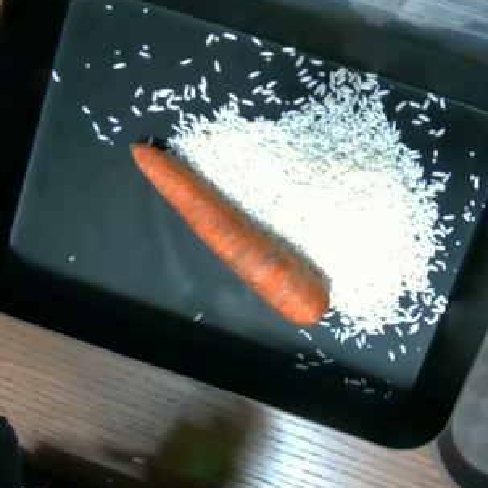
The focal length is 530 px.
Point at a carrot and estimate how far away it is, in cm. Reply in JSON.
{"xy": [266, 264], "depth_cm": 26.6}
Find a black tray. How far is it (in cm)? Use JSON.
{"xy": [102, 297], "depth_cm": 30.4}
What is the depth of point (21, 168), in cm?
29.5
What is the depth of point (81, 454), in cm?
32.0
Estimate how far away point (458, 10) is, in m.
0.184
